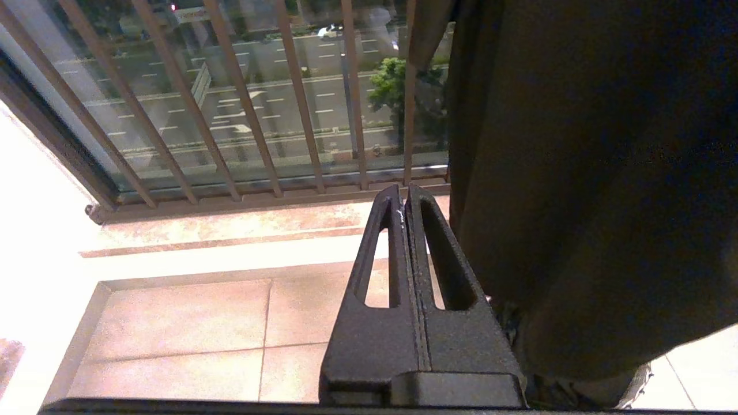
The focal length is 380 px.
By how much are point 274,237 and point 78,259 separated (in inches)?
23.43

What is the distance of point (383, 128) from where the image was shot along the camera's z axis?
100.7cm

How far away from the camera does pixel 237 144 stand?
1.004 metres

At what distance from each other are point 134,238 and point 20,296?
37.3cm

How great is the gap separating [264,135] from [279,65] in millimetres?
209

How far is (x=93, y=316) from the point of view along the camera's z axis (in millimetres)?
1202

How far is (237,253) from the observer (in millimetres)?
1208

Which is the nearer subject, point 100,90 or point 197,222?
point 100,90

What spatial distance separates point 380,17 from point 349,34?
71mm

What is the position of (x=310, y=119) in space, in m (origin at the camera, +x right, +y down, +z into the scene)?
(-0.156, -0.233, 0.960)

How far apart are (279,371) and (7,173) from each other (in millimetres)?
857

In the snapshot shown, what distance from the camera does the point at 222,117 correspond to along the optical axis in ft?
3.050

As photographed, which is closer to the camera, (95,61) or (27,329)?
(95,61)

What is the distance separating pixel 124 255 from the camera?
1.094 meters

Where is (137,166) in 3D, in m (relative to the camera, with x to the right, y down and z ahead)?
(-0.639, -0.123, 1.020)

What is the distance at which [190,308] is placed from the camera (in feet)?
4.059

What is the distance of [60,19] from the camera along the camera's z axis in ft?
2.355

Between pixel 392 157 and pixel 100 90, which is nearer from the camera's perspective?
pixel 100 90

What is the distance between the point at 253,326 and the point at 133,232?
454mm

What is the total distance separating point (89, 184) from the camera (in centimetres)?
99.4

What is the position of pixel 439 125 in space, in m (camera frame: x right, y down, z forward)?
(0.180, -0.230, 1.019)
